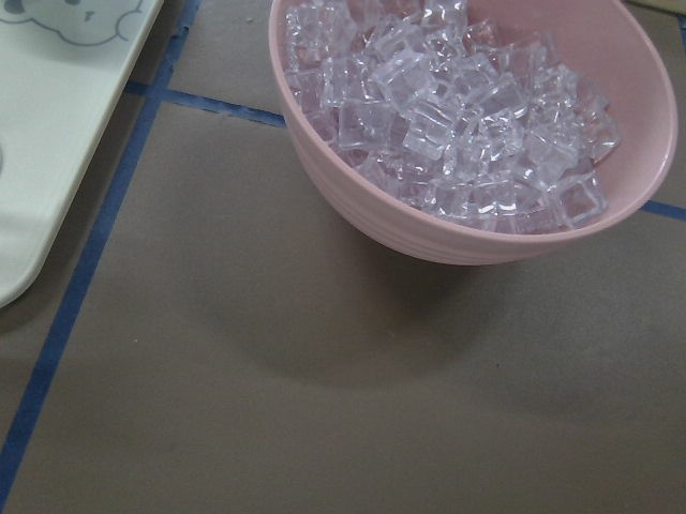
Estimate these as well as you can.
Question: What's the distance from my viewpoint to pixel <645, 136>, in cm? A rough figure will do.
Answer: About 26 centimetres.

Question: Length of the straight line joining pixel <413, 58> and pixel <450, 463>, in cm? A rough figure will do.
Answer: About 21 centimetres.

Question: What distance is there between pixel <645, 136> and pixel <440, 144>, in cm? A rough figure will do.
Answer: About 11 centimetres.

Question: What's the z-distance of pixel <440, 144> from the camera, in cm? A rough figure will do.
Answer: About 26 centimetres.

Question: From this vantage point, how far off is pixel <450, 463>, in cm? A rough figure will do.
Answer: About 25 centimetres.

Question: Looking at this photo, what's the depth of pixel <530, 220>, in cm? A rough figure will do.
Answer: About 25 centimetres.

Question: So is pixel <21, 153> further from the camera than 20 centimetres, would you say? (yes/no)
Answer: Yes.

